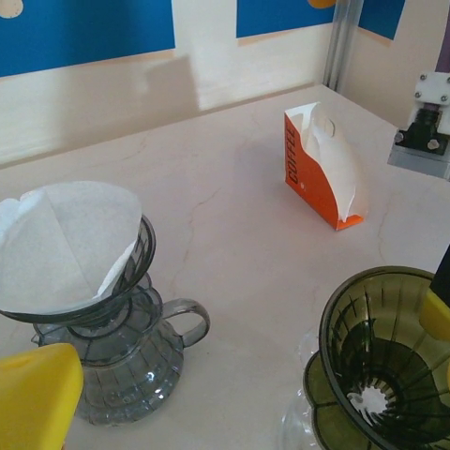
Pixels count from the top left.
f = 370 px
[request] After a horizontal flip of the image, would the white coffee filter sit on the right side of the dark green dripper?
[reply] yes
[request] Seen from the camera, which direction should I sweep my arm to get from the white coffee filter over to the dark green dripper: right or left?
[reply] right
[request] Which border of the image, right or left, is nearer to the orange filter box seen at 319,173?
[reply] right
